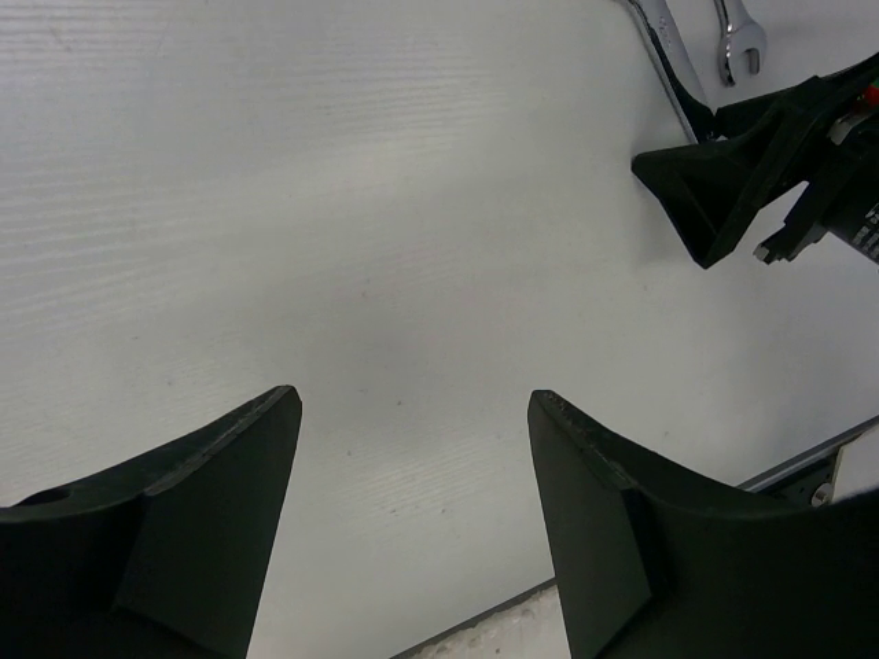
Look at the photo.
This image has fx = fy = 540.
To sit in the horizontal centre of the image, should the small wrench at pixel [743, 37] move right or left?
Left
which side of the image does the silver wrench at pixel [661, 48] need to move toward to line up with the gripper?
Left
